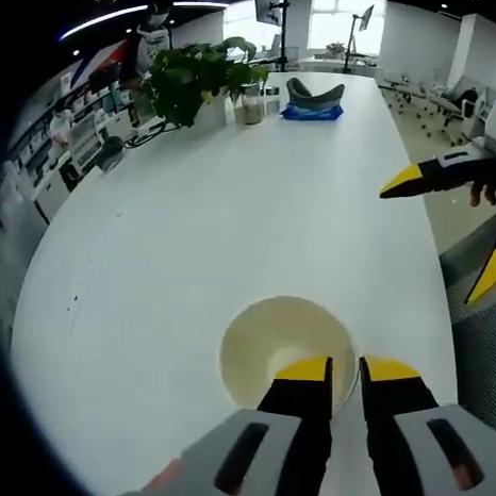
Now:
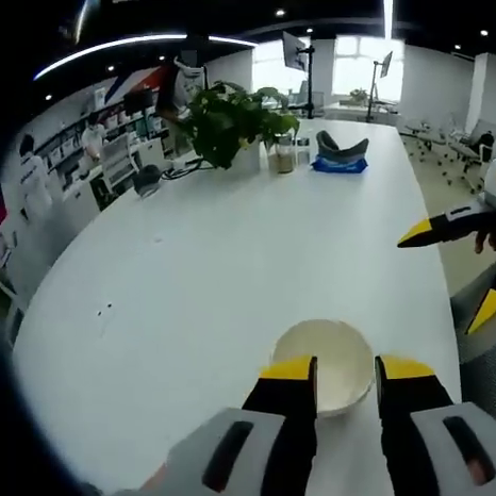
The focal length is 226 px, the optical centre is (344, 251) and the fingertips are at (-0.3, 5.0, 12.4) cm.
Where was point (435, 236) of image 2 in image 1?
[426, 185]
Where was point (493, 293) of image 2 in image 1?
out of view
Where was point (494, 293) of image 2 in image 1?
out of view
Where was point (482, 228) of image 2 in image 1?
[480, 178]
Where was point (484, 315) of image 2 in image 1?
[488, 281]
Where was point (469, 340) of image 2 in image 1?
[464, 307]
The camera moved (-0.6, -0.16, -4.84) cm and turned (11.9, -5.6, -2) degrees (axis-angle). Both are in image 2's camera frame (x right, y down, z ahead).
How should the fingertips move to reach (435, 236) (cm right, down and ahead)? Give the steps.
Match in image 1: (426, 185)
Lens distortion: small
Corrected for the turn = (426, 185) rotated by (-11.9, 5.6, 2) degrees = (450, 235)
Disparity in x = 450 − 435 = 15 px
Pixels from centre = 450 − 344 = 106 px
Depth = (focal length × move right − pixels from centre × move ahead) ÷ disparity = (226 × (-0.6) − 106 × (-4.84)) ÷ 15 = (-135.6 − (-513.04)) ÷ 15 = 377.44 ÷ 15 = 25.2 cm
Right of the camera ≈ 10.7 cm
Down from the camera ≈ -1.7 cm
Offset = (right, down, depth) − fingertips = (10.7, -1.7, 25.2) − (-0.3, 5.0, 12.4) = (11.0, -6.7, 12.8) cm
Would closing now pinch that exact spot? no
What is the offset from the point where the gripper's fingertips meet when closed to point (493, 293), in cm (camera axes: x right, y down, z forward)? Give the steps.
Match in image 1: out of view, so can't triangulate
Estimated depth ≈ 18.0 cm
Right of the camera ≈ 14.3 cm
Down from the camera ≈ 4.1 cm
Offset = (right, down, depth) − fingertips = (14.3, 4.1, 18.0) − (-0.3, 5.0, 12.4) = (14.6, -0.9, 5.6) cm
Would closing now pinch that exact spot? no
